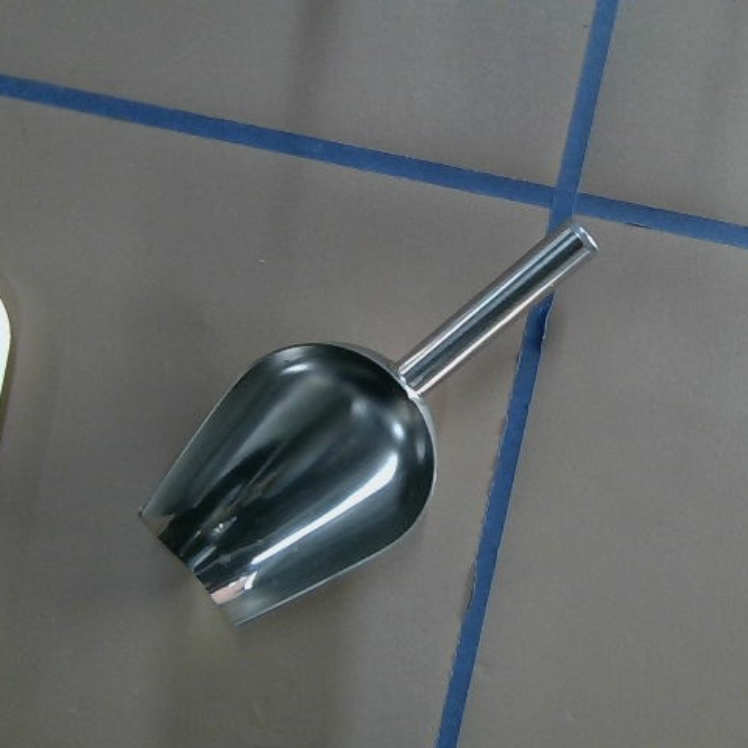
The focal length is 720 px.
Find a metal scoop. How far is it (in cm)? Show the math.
Pixel: (293, 483)
Edge pixels: (198, 580), (524, 254)
Apparent span = sqrt((524 - 198)**2 + (580 - 254)**2) = 461 px
Actual span ~ 21.3 cm
Depth = focal length * actual span / apparent span = 720 * 21.3 / 461 = 33.3 cm
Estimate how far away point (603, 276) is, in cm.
33.9
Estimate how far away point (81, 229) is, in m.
0.342
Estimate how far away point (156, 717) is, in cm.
35.4
